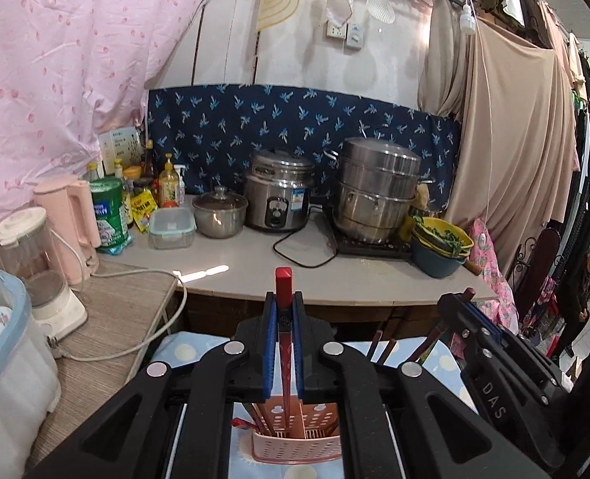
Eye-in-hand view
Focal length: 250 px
1. Tell me how far into the scene the rice cooker at <279, 196> sits, measured from the camera. Roughly is fine.
The depth is 0.82 metres.
2. Give me the range from the camera to the pink perforated utensil holder at <297, 447>. Roughly is fine.
I'd estimate 0.24 metres.
3. Let me know the depth of the steamer pot at <377, 188>. Roughly is fine.
About 0.73 metres.
4. how far away is the pink kettle at <71, 221> from the camera in this shot
Roughly is fine.
Approximately 0.40 metres.
